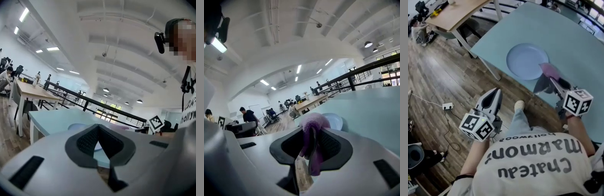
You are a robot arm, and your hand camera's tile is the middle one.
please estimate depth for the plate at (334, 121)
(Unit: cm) 29.2
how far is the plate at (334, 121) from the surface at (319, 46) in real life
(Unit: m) 3.503
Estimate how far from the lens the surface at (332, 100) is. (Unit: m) 0.647
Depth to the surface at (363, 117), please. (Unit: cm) 18.1
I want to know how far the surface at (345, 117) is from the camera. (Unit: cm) 26.8
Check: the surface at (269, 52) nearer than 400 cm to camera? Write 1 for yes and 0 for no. 1
